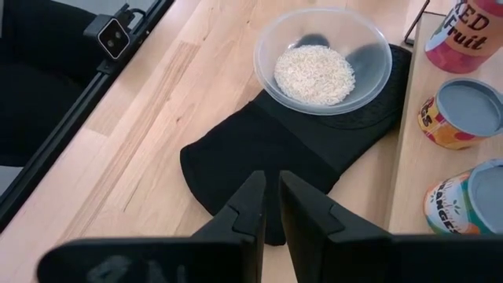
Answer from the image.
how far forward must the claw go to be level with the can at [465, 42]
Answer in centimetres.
~18.7 centimetres
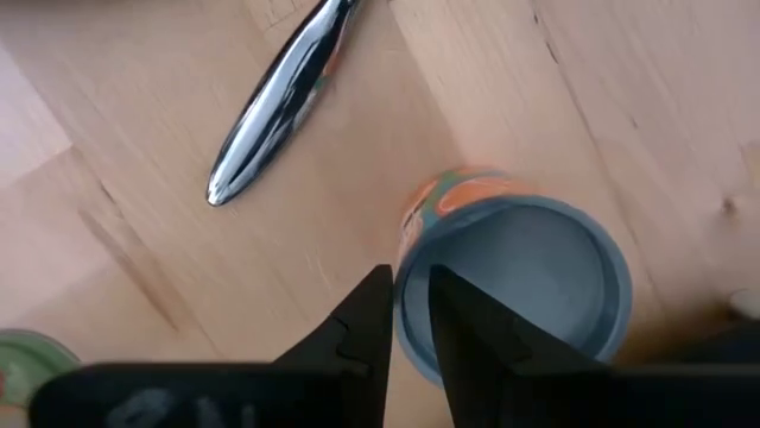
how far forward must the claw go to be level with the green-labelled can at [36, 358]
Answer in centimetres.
~4.9 centimetres
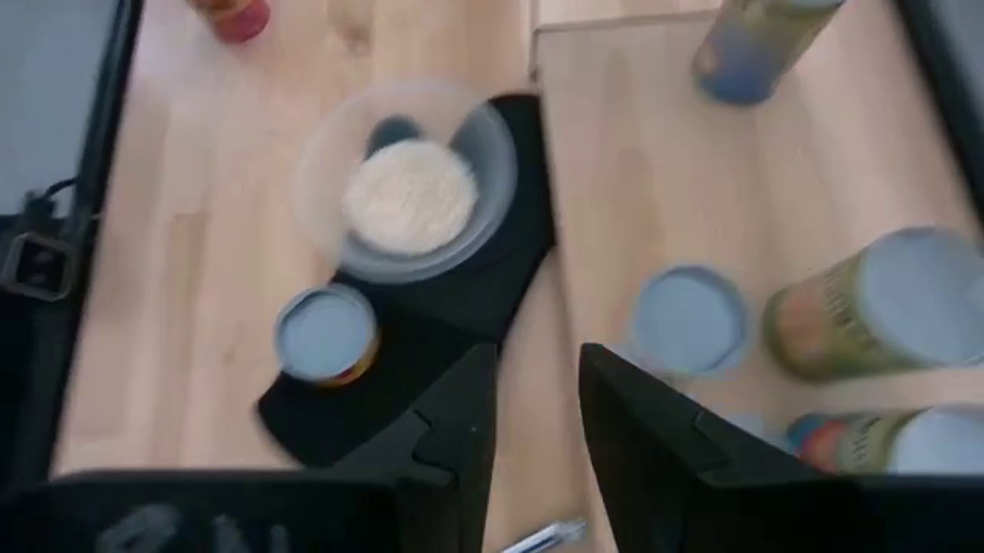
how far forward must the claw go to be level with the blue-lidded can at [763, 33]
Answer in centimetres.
~25.5 centimetres
